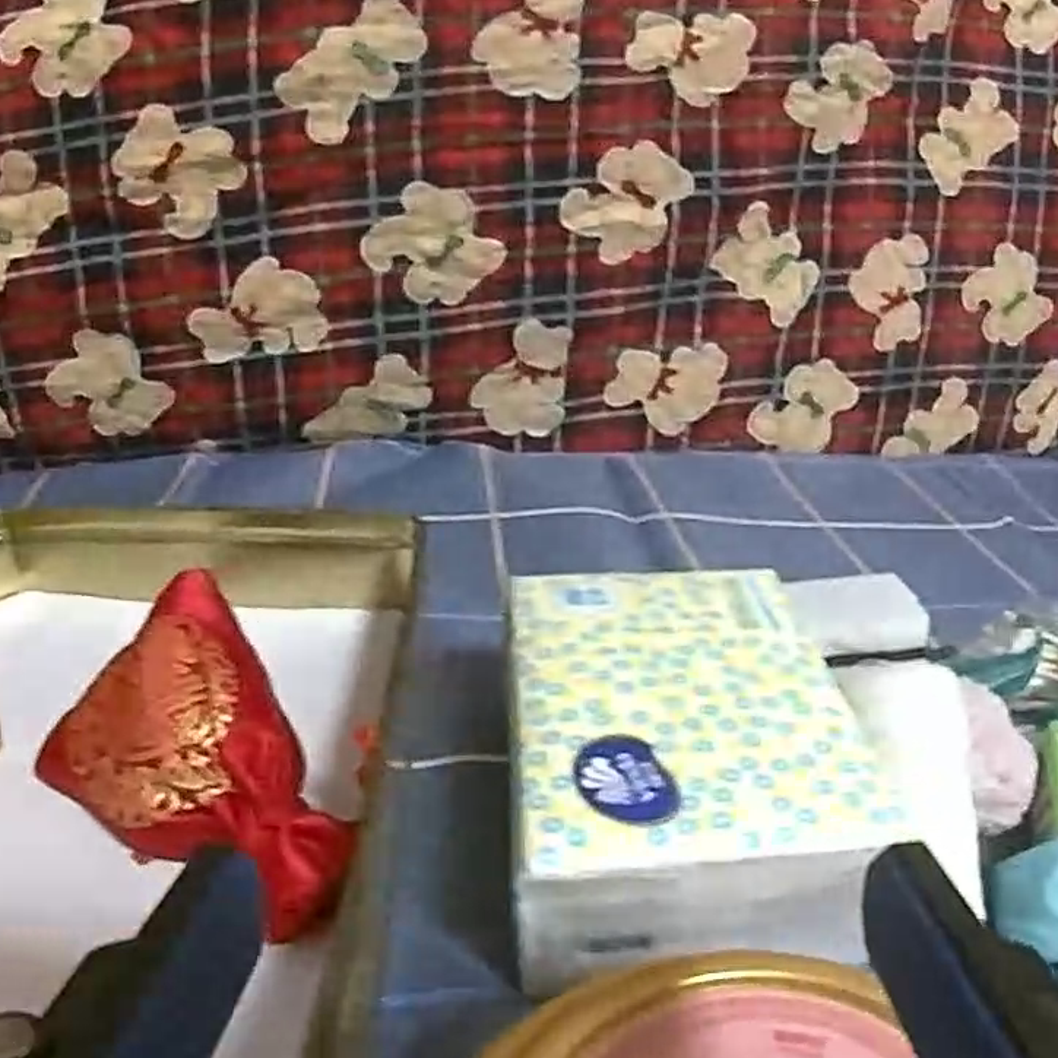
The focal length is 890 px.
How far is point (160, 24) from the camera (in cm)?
34.5
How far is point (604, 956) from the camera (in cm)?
20.2
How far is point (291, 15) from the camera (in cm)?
36.1
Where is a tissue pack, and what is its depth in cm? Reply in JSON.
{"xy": [702, 794], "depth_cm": 20.0}
